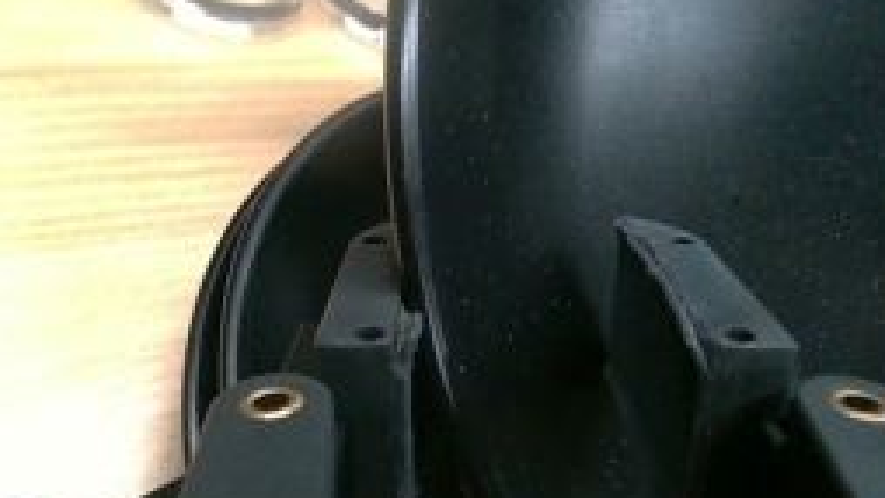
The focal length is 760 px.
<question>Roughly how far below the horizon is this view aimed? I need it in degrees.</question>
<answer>about 41 degrees</answer>
